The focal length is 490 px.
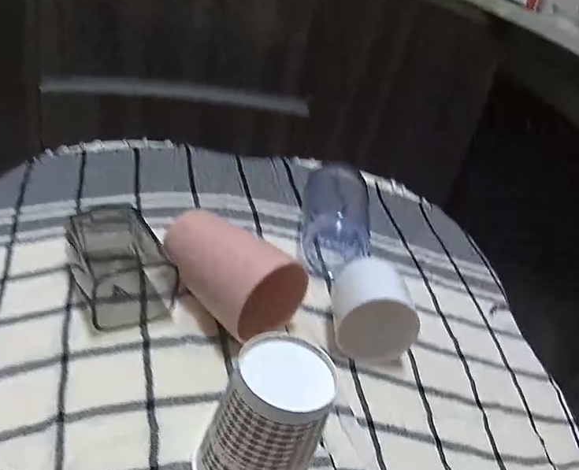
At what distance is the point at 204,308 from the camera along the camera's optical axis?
382 millimetres

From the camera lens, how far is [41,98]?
94.1cm

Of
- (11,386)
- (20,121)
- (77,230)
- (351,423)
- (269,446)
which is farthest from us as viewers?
(20,121)

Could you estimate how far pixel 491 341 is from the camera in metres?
0.46

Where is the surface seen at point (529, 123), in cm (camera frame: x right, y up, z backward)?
(51.1, 25.8, -92.2)

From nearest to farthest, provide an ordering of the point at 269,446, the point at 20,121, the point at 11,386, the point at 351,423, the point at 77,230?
1. the point at 269,446
2. the point at 11,386
3. the point at 351,423
4. the point at 77,230
5. the point at 20,121

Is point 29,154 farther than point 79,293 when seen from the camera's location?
Yes

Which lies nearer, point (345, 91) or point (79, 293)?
point (79, 293)

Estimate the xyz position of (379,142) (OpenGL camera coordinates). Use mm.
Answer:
(220, 227, -1149)

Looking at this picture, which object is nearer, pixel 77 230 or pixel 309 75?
pixel 77 230

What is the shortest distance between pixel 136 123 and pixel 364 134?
0.52m

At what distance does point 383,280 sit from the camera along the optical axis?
1.217ft

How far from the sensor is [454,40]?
39.94 inches

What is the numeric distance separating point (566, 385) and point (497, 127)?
0.57 m

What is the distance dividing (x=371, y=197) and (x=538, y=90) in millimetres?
568

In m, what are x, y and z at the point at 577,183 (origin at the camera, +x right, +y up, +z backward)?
(0.533, 0.126, -0.783)

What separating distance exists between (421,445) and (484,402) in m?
0.09

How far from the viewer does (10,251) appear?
380mm

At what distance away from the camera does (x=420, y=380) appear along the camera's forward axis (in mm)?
381

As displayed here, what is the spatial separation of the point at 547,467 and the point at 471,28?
96.2 cm

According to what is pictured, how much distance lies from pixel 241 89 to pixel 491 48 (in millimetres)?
599

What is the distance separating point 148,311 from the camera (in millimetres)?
361

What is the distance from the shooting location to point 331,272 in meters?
0.45
